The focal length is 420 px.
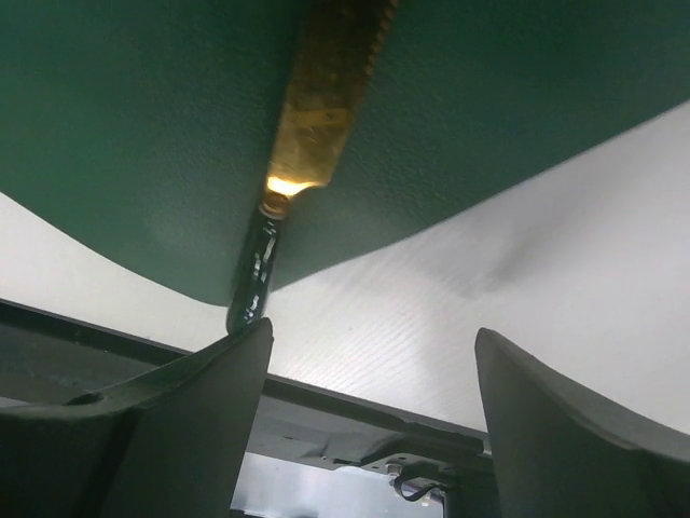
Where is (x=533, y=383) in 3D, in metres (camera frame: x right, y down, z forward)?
(0.040, 0.025, 0.090)

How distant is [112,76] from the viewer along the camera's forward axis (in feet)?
0.30

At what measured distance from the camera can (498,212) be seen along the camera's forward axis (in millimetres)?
120

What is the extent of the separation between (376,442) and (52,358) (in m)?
0.20

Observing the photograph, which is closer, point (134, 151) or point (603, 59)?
point (603, 59)

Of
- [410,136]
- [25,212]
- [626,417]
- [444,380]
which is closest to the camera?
[626,417]

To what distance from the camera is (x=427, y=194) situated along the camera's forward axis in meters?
0.12

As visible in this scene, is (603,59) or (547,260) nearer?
(603,59)

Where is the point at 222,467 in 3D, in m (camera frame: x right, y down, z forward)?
(-0.032, 0.052, 0.108)

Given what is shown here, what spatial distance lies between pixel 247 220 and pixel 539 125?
0.08m

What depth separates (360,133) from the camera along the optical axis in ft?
0.33

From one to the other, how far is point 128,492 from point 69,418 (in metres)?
0.02

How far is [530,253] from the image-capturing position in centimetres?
13.3

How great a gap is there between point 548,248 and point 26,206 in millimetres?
160

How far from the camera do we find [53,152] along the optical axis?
108 millimetres

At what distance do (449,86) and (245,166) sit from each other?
0.176 ft

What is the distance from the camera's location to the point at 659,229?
12.2 centimetres

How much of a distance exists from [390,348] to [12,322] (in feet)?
0.56

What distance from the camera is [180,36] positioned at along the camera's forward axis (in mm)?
84

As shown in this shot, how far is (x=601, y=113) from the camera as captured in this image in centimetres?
9.4

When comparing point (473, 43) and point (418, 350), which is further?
point (418, 350)

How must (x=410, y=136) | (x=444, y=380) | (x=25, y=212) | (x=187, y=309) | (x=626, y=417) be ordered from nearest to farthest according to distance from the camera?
1. (x=626, y=417)
2. (x=410, y=136)
3. (x=25, y=212)
4. (x=187, y=309)
5. (x=444, y=380)

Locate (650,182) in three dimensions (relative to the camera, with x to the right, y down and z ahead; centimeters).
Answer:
(8.0, -2.2, 10.9)
